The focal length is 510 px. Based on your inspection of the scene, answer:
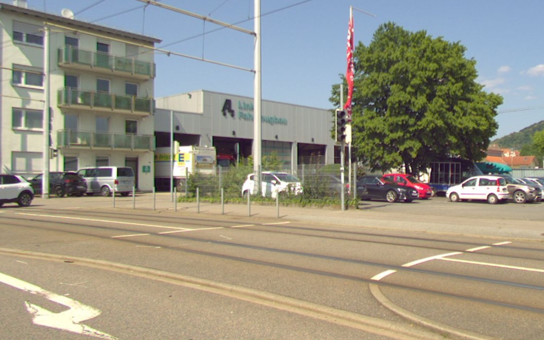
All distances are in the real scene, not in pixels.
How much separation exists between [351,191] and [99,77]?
88.5 feet

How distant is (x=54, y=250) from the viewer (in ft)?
35.0

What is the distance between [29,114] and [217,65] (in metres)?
20.7

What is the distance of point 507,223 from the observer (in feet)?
41.8

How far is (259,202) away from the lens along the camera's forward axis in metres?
21.4

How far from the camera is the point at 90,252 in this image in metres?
10.2

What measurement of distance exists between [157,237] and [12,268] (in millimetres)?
3477

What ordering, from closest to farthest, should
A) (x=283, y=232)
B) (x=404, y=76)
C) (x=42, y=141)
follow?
(x=283, y=232), (x=404, y=76), (x=42, y=141)

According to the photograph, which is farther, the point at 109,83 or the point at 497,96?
the point at 109,83

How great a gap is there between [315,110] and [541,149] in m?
33.1

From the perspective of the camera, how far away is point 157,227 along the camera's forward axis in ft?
48.3

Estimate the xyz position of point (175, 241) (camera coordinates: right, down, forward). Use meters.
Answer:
(-1.94, 1.44, 11.01)

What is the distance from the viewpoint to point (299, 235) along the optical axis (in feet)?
39.9

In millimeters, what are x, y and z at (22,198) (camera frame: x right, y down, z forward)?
(-11361, 1254, 25507)

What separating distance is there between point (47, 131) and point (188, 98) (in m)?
16.5

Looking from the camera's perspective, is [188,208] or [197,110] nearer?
[188,208]

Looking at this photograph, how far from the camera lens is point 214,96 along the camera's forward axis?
152 ft

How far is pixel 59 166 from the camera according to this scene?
37.2 m

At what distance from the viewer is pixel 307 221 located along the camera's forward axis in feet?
51.4

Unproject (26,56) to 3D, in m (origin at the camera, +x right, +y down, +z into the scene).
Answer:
(-15.84, -7.30, 35.99)

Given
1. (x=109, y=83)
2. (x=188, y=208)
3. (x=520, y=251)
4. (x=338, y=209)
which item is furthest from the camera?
(x=109, y=83)

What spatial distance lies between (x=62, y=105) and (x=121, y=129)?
16.0 feet

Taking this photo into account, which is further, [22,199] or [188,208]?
[22,199]
